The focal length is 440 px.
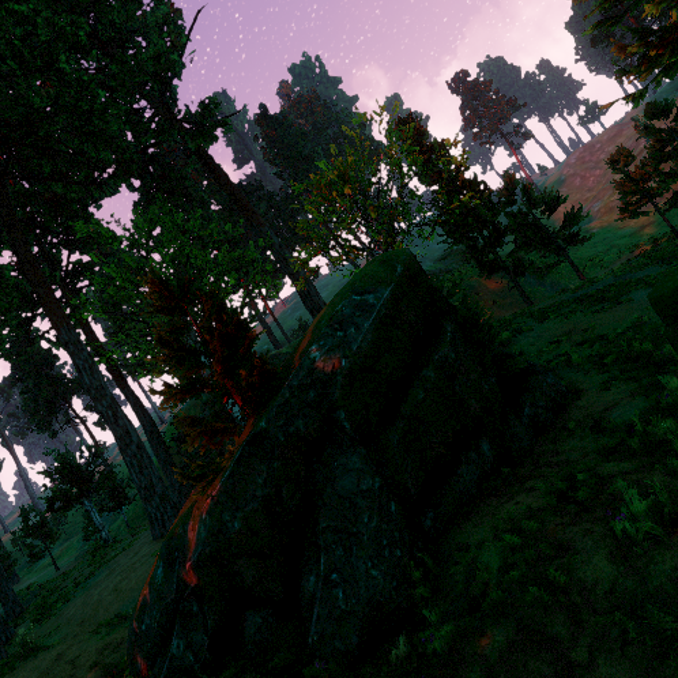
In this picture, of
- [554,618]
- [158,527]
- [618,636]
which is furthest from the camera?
[158,527]

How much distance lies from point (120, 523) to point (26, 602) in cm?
1344

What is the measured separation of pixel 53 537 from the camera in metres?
38.5

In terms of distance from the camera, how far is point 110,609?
44.0 feet

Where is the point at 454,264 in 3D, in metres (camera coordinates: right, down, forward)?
(14.79, -9.77, 56.43)

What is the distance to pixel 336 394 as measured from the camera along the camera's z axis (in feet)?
22.6

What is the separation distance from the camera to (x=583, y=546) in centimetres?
483

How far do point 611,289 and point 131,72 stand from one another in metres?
27.1

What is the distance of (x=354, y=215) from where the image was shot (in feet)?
53.6

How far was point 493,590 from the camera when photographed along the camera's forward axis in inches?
211

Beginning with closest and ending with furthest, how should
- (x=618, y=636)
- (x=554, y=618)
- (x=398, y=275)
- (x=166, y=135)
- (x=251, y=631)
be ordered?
(x=618, y=636)
(x=554, y=618)
(x=251, y=631)
(x=398, y=275)
(x=166, y=135)

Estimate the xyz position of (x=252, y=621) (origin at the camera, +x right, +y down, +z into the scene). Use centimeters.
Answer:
(-129, 414, 657)

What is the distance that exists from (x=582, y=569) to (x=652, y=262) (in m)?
16.5

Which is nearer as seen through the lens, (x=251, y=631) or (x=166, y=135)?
(x=251, y=631)

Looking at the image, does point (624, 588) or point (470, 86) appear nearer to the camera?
point (624, 588)

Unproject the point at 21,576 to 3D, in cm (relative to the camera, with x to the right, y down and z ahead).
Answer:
(-3510, 2602, 4816)

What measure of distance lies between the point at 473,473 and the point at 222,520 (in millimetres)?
3980

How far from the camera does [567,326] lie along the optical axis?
1282cm

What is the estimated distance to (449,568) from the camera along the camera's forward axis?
6.03m

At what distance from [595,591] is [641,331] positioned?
849cm

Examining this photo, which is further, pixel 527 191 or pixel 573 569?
pixel 527 191

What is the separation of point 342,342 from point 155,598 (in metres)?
5.53

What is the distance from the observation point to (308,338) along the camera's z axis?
324 inches
